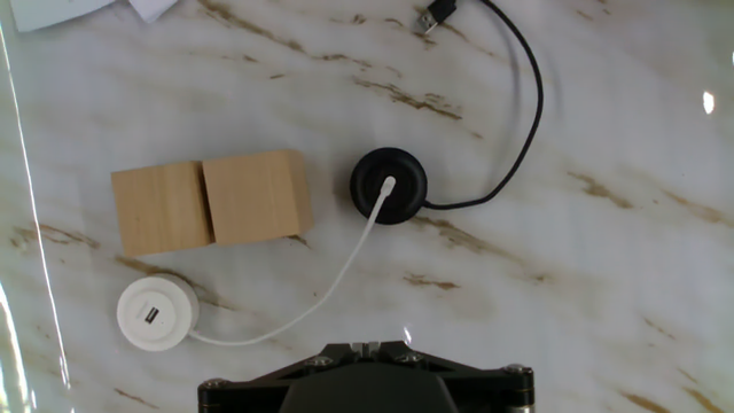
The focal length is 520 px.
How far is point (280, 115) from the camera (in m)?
0.410
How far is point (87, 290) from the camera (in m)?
0.428
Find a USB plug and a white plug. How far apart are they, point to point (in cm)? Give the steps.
USB plug: pixel (429, 22), depth ≈ 39.7 cm
White plug: pixel (158, 303), depth ≈ 41.7 cm
Difference across the image ≈ 30.6 cm
Depth difference = 41.7 − 39.7 = 2.0 cm
Distance = √(difference across the image² + depth difference²) = √(30.6² + 2.0²) = 30.7 cm
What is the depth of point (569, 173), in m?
0.404
